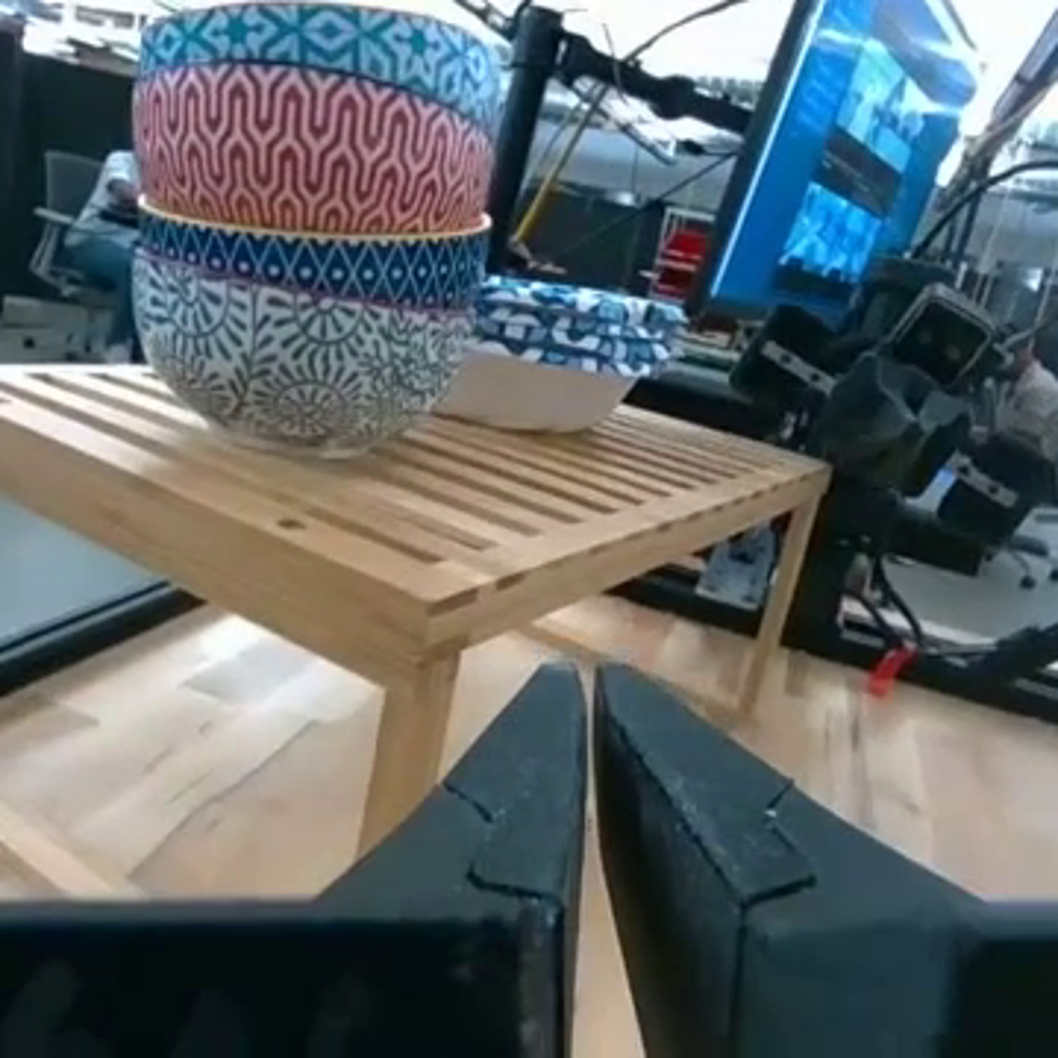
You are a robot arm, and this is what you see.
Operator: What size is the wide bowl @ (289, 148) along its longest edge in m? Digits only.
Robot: 0.108
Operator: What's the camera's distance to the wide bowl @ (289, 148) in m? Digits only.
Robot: 0.267
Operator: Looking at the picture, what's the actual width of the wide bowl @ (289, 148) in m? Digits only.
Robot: 0.042
